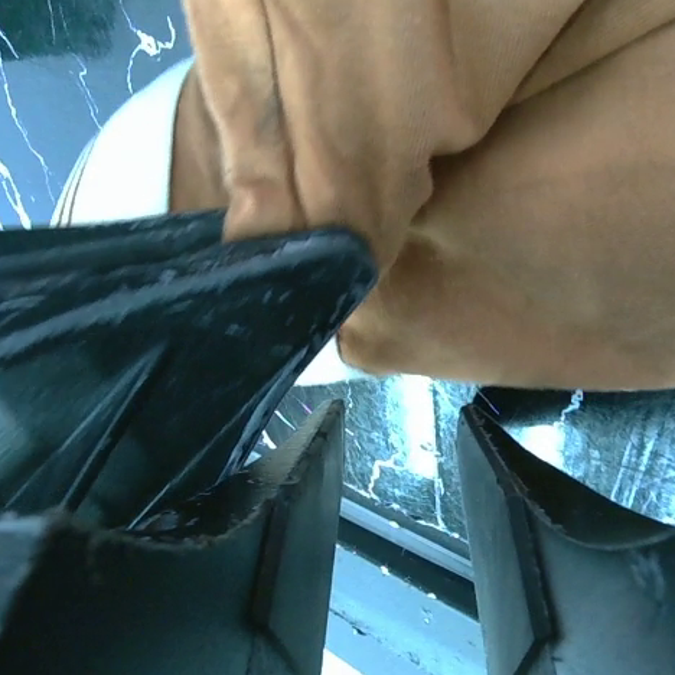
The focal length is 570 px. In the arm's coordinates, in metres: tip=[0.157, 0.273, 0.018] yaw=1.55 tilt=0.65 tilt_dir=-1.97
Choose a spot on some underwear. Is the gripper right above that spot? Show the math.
Underwear: pixel (107, 196)
Where the gripper would land: (420, 390)
Error right in the image ≈ -0.044 m
Error up in the image ≈ 0.062 m
Image right, in the arm's axes = (cos(yaw), sin(yaw)) = (cos(1.55), sin(1.55)) = (0.021, 1.000)
Image up, in the arm's axes = (-sin(yaw), cos(yaw)) = (-1.000, 0.021)
Move = error right · image right + error up · image up = -0.044 · (0.021, 1.000) + 0.062 · (-1.000, 0.021) = (-0.063, -0.043) m
Target = tip + move = (0.157, 0.273) + (-0.063, -0.043) = (0.094, 0.230) m
Distance to move = √((-0.063)² + (-0.043)²) = 0.076 m
Lined up (within 0.02 m)? 0.076 ≥ 0.02, so no
